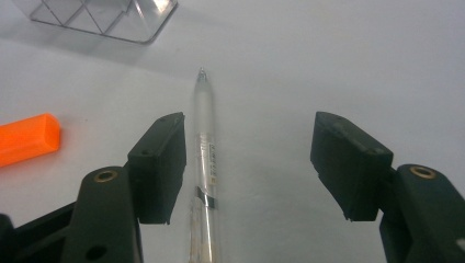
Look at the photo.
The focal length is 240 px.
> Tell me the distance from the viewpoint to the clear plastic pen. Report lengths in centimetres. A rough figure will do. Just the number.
12
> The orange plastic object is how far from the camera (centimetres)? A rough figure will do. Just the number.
14
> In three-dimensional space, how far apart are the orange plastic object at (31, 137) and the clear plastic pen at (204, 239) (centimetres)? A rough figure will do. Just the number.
11
